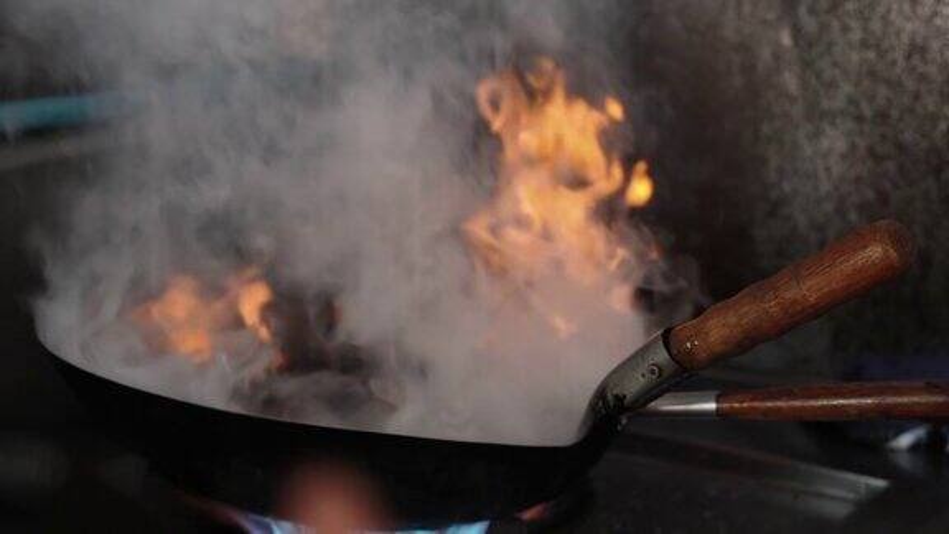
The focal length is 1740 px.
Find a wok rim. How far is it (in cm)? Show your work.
Location: (305, 424)
Edge pixels: (38, 340), (577, 444)
Apparent span = √((577 - 38)² + (444 - 340)²) = 549 px
Physical span ≈ 29.0 cm
Depth = focal length · physical span / apparent span = 1740 · 29.0 / 549 = 91.9 cm
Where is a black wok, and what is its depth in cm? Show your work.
Location: (473, 465)
Edge pixels: (170, 478), (908, 261)
Apparent span = √((908 - 170)² + (478 - 261)²) = 769 px
Physical span ≈ 41.7 cm
Depth = focal length · physical span / apparent span = 1740 · 41.7 / 769 = 94.4 cm
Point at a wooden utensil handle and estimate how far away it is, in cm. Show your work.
Location: (793, 295)
Edge pixels: (673, 356), (910, 238)
Apparent span = √((910 - 673)² + (356 - 238)²) = 265 px
Physical span ≈ 13.7 cm
Depth = focal length · physical span / apparent span = 1740 · 13.7 / 265 = 90.0 cm
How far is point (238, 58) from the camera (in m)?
1.231
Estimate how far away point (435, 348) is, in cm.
118.2
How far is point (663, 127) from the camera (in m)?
1.276
